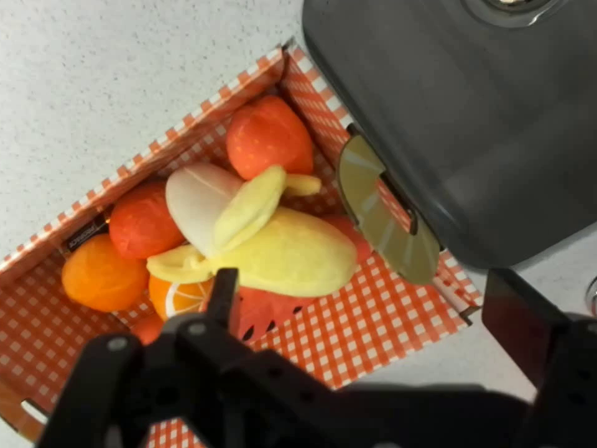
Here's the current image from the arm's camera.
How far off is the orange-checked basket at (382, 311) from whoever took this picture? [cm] 31.1 cm
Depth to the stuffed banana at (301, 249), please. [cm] 24.8 cm
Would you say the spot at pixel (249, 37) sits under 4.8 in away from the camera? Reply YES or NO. NO
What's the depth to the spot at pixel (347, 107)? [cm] 30.5 cm
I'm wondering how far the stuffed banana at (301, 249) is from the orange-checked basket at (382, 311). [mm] 95 mm
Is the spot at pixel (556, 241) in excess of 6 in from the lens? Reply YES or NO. YES
